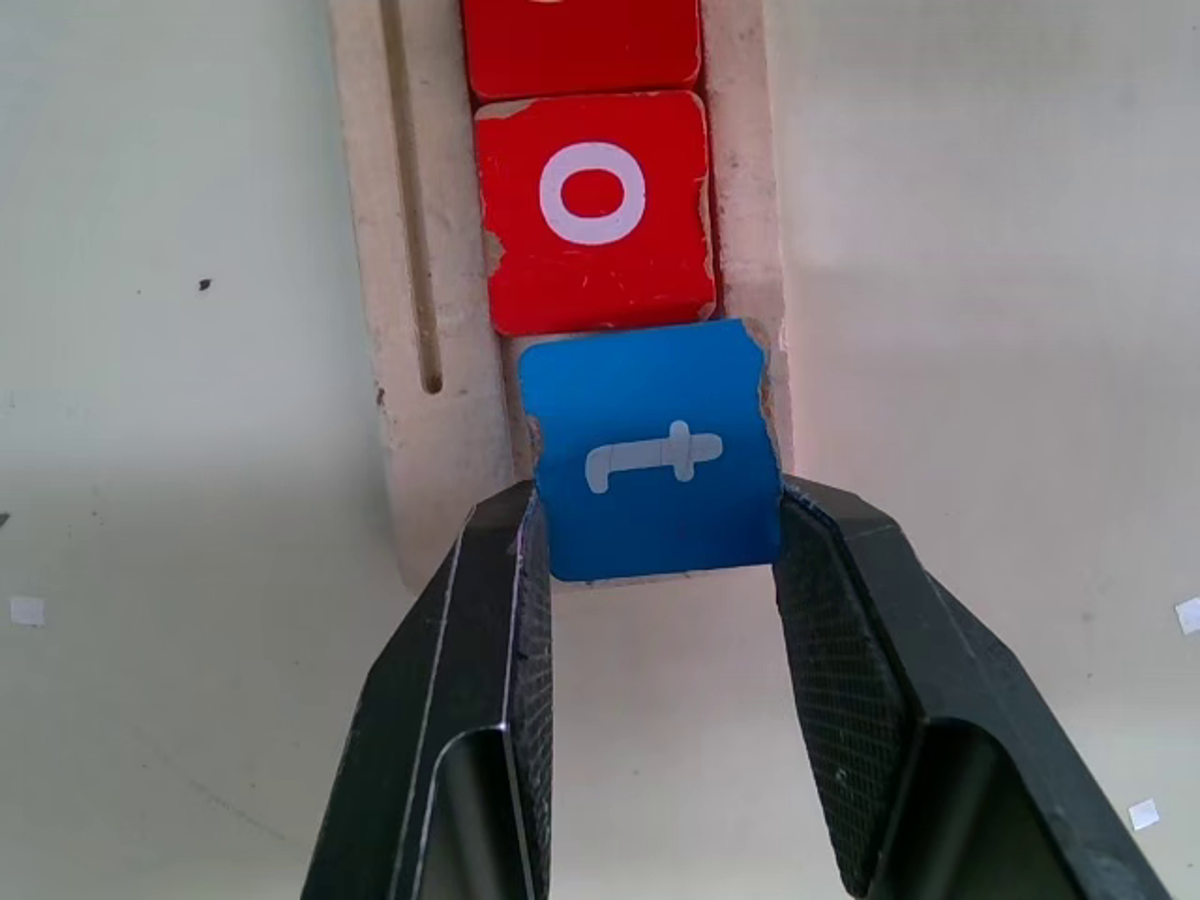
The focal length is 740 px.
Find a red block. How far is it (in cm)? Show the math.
Pixel: (593, 182)
Endpoints: (485, 220), (707, 205)
Size in pixels = √((707 − 485)² + (220 − 205)²) = 223 px
Actual size ≈ 3.0 cm
Depth = focal length × actual size ÷ size in pixels = 740 × 3.0 ÷ 223 = 10.0 cm
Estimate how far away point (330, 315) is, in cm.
10.7
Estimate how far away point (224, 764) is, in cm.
11.4
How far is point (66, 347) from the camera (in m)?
0.109
